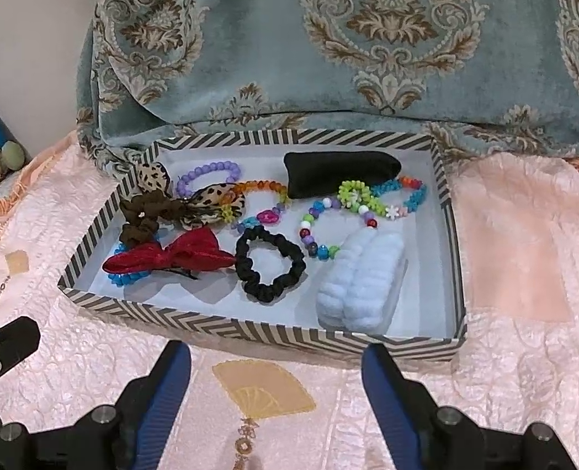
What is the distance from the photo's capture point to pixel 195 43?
363 mm

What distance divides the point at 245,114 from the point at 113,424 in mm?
386

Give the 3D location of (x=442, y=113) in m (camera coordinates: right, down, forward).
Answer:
(0.175, -0.142, 0.343)

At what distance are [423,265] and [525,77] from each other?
26.6 cm

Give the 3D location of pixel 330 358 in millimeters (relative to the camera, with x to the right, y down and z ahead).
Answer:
(28, 84, 219)

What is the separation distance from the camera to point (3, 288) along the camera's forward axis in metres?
0.32

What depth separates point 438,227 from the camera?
0.27 metres

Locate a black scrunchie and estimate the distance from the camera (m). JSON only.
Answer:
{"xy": [269, 267], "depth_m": 0.277}

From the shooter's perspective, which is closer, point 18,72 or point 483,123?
point 483,123

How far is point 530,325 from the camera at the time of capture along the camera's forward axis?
20.5 centimetres

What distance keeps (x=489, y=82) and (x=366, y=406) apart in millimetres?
357

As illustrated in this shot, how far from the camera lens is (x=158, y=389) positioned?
84 millimetres

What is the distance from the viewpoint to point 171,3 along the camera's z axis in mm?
371

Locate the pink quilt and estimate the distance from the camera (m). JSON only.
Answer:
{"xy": [564, 270], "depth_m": 0.231}

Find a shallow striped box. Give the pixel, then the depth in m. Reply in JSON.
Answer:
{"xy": [266, 333], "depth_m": 0.212}

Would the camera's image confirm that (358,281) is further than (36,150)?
No

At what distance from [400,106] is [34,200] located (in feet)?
1.70

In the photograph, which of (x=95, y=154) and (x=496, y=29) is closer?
(x=496, y=29)

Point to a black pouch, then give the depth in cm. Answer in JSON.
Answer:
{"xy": [341, 173], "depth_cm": 30.5}

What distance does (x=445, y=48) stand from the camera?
0.31 meters

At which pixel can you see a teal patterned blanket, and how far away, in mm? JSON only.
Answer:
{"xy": [399, 22], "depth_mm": 312}

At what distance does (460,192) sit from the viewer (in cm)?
30.7

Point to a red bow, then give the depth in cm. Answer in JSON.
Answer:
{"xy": [173, 253], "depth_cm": 27.0}
